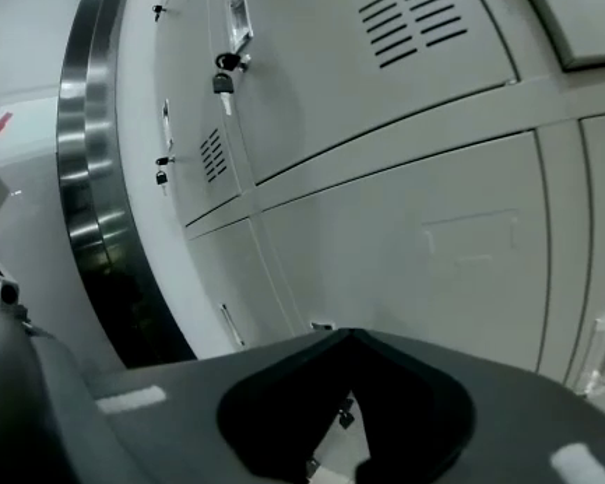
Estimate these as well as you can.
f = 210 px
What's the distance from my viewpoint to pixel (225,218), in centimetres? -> Looks like 32.5 cm.
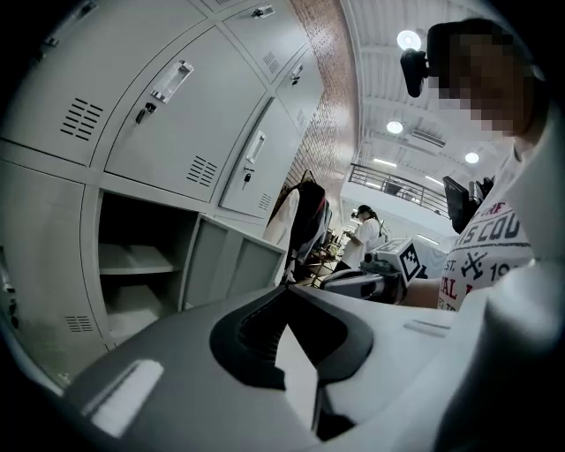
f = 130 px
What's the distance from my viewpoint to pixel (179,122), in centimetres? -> Looks like 19.9 cm.
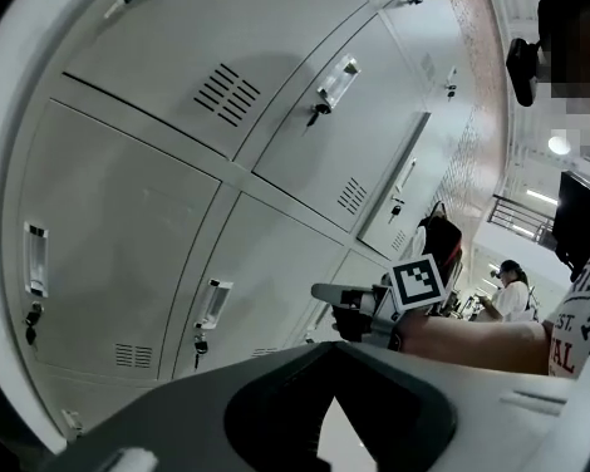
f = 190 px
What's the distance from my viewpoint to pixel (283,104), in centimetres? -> Looks like 25.8 cm.
